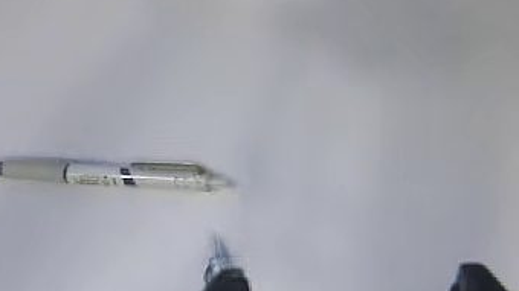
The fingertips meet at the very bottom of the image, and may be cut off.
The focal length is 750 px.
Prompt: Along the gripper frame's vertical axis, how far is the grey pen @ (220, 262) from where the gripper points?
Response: The gripper should go 17.0cm down.

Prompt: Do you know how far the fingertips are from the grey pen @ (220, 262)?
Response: I'd put it at 31.5cm.

